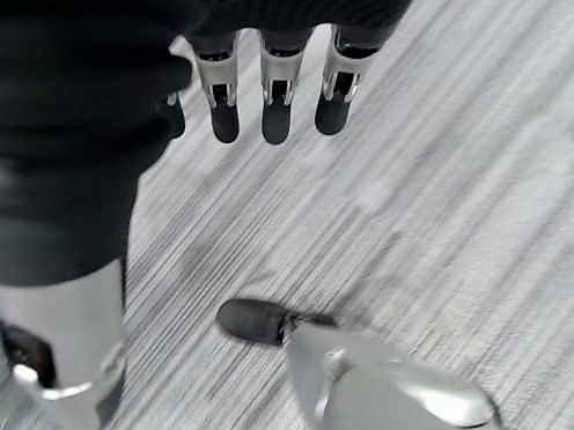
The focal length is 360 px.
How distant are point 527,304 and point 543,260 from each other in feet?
0.229

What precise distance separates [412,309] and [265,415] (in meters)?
0.267

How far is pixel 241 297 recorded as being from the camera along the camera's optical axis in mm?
558

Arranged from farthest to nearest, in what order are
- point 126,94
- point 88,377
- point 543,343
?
point 543,343 > point 88,377 > point 126,94

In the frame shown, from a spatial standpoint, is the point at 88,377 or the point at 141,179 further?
the point at 141,179

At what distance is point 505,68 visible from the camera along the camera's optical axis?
64.1cm

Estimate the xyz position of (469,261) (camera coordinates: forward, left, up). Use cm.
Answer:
(58.5, -26.9, -7.1)

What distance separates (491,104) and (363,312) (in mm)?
387

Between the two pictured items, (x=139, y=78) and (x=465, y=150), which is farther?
(x=465, y=150)

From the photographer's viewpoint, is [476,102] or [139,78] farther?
[476,102]

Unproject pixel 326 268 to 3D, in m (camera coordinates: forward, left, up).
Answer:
(0.570, -0.060, -0.083)

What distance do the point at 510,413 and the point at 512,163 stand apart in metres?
0.363

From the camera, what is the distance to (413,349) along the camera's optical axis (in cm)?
56.0

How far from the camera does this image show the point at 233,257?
56.9 centimetres

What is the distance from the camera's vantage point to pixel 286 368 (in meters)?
0.537

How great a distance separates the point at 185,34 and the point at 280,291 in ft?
1.706

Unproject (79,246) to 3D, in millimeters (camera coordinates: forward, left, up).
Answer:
(57, 34, -5)

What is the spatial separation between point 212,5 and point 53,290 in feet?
0.190

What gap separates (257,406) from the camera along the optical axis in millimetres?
528

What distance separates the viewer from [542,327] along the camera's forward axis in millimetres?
569

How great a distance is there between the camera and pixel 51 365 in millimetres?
91

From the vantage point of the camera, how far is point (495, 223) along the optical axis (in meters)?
0.596

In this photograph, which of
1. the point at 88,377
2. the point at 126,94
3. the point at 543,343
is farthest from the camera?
the point at 543,343
